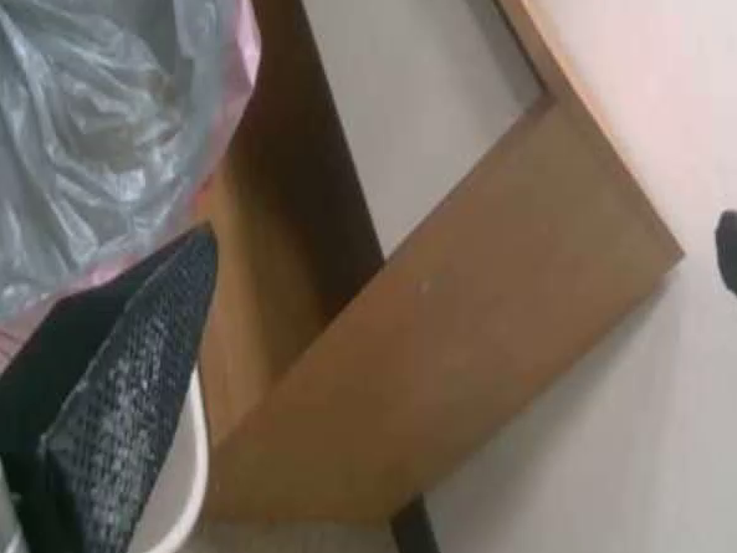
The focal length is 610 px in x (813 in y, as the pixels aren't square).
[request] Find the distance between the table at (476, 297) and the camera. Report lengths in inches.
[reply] around 20.2 in
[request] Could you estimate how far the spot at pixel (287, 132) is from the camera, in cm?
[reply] around 87.1 cm
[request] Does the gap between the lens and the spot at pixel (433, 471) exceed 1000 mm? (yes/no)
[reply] no
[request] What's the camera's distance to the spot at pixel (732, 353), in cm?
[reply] around 56.0 cm
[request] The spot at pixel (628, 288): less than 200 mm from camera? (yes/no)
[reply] no
